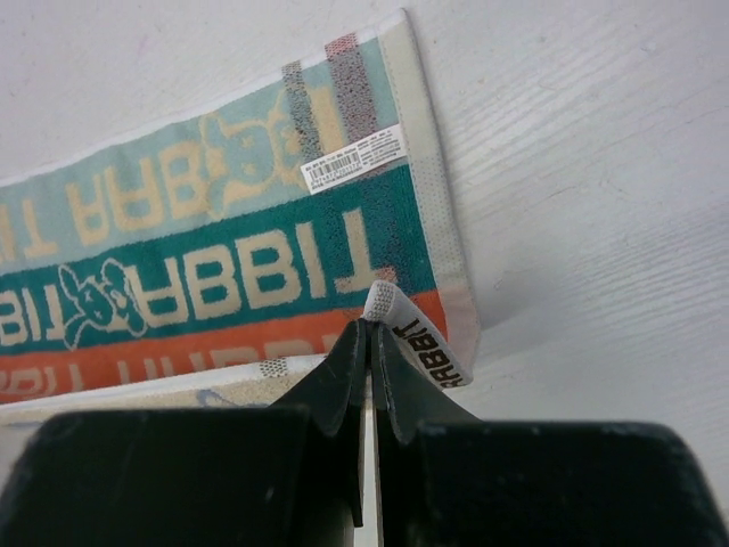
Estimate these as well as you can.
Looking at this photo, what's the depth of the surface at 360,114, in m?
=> 0.215
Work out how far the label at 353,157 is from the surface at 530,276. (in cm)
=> 10.1
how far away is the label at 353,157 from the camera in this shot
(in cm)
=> 22.0
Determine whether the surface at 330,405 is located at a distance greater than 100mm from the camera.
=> Nope
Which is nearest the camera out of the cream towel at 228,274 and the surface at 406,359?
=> surface at 406,359
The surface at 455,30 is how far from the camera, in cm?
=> 19.3
